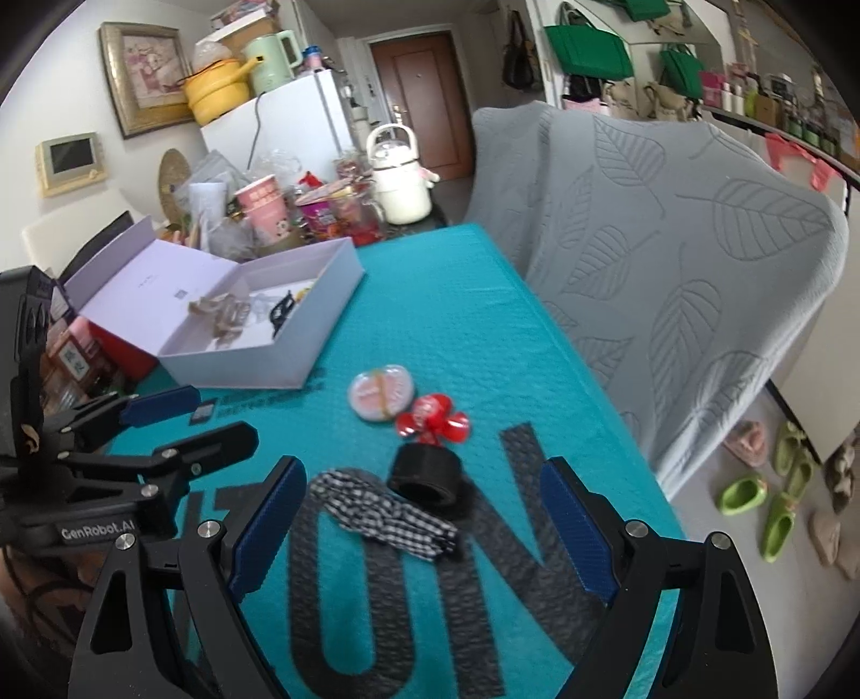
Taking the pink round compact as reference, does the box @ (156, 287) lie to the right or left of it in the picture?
left
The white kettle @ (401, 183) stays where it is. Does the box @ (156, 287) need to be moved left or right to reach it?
right
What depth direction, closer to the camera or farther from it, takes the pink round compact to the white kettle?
farther
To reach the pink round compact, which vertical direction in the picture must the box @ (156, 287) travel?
down
